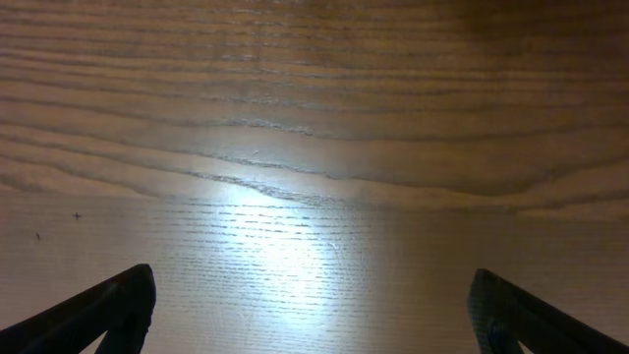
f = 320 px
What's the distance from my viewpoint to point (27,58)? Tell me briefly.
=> Roughly 187 mm.
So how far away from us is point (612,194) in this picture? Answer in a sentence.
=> Point (612,194) sits about 199 mm away.
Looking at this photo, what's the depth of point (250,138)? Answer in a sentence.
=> It's 198 mm away.
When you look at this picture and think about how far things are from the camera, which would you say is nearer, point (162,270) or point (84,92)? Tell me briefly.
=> Closer: point (84,92)
